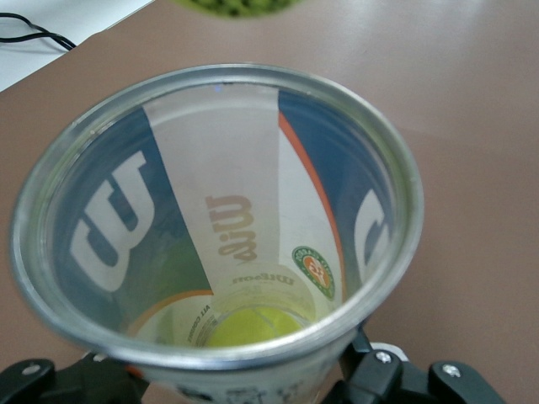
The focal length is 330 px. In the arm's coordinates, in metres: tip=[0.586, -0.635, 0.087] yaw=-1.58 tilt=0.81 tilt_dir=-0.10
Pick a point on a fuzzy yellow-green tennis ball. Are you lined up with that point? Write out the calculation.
Fuzzy yellow-green tennis ball: pixel (249, 326)
Where the gripper would land if it went straight down: (250, 339)
Error right in the image ≈ 0.000 m
Error up in the image ≈ 0.022 m
Image right, in the arm's axes = (cos(yaw), sin(yaw)) = (cos(-1.58), sin(-1.58)) = (-0.009, -1.000)
Image up, in the arm's axes = (-sin(yaw), cos(yaw)) = (1.000, -0.009)
Move = error right × image right + error up × image up = 0.000 × (-0.009, -1.000) + 0.022 × (1.000, -0.009) = (0.022, 0.000) m
Target = tip + move = (0.586, -0.635) + (0.022, 0.000) = (0.608, -0.635) m
Distance to move = √(0.022² + 0.000²) = 0.022 m
Lined up (within 0.02 m)? 0.022 ≥ 0.02, so no
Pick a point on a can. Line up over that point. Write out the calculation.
Can: pixel (212, 229)
Where the gripper would land if it went straight down: (250, 339)
Error right in the image ≈ -0.024 m
Error up in the image ≈ 0.052 m
Image right, in the arm's axes = (cos(yaw), sin(yaw)) = (cos(-1.58), sin(-1.58)) = (-0.009, -1.000)
Image up, in the arm's axes = (-sin(yaw), cos(yaw)) = (1.000, -0.009)
Move = error right × image right + error up × image up = -0.024 × (-0.009, -1.000) + 0.052 × (1.000, -0.009) = (0.052, 0.024) m
Target = tip + move = (0.586, -0.635) + (0.052, 0.024) = (0.638, -0.611) m
Distance to move = √(0.052² + 0.024²) = 0.057 m
Lined up before moving (within 0.02 m)? 0.057 ≥ 0.02, so no
